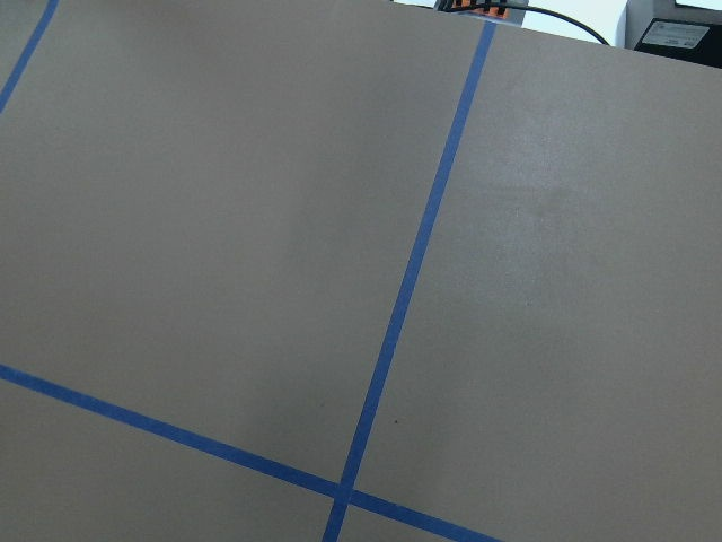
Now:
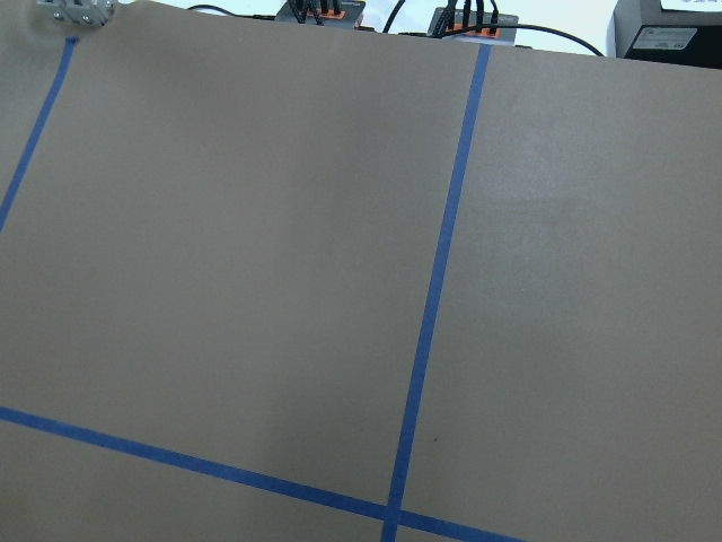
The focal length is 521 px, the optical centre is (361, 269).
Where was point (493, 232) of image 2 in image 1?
[478, 216]
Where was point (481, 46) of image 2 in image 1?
[485, 24]
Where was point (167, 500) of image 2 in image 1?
[117, 459]
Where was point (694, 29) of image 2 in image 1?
[706, 28]
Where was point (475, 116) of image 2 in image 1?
[472, 96]
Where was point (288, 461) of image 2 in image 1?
[244, 430]
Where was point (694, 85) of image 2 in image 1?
[700, 84]
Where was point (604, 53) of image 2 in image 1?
[612, 44]
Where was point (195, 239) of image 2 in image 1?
[171, 196]
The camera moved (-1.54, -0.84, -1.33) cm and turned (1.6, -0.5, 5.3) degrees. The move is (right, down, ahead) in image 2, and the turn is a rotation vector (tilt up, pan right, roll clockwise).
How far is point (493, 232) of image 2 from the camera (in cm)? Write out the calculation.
Match in image 1: (478, 216)
Lens distortion: small
With the camera's turn undone = (478, 216) rotated by (-1.6, 0.5, -5.3) degrees = (478, 220)
Shift in x = 478 - 493 = -15 px
Pixels from centre = 478 - 361 = 117 px
Depth = (focal length * move right - pixels from centre * move ahead) / shift = (521 * (-1.54) - 117 * (-1.33)) / (-15) = (-802.34 - (-155.61)) / (-15) = -646.73 / (-15) = 43.1 cm
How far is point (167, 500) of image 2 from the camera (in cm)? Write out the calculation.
Match in image 1: (117, 459)
Lens distortion: small
With the camera's turn undone = (117, 459) rotated by (-1.6, 0.5, -5.3) degrees = (139, 497)
Shift in x = 139 - 167 = -28 px
Pixels from centre = 139 - 361 = -222 px
Depth = (focal length * move right - pixels from centre * move ahead) / shift = (521 * (-1.54) - (-222) * (-1.33)) / (-28) = (-802.34 - 295.26) / (-28) = -1097.6 / (-28) = 39.2 cm
